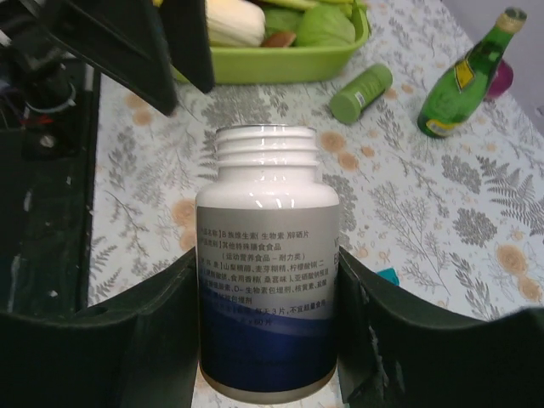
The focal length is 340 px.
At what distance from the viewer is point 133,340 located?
0.067 metres

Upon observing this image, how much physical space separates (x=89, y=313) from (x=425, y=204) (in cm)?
46.7

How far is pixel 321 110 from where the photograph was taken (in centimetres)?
53.4

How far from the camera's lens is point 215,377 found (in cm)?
10.4

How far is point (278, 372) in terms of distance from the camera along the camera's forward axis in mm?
98

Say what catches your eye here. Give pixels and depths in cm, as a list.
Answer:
- uncapped white pill bottle [268, 280]: 9.6 cm

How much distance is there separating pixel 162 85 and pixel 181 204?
23.5 cm

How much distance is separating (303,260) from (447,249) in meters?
0.402

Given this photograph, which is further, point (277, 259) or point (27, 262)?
point (27, 262)

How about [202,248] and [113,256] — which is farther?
[113,256]

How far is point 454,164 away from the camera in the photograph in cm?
50.5

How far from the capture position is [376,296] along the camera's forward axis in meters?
0.087

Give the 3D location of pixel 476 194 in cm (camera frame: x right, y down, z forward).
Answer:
(29.7, -2.0, 48.1)

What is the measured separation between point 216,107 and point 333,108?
0.181 meters

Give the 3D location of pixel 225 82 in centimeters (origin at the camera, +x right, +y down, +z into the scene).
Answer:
(-7.4, -20.0, 53.0)

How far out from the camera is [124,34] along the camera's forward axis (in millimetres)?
190

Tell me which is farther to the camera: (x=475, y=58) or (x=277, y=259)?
(x=475, y=58)

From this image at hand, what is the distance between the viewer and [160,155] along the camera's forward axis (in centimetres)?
46.2
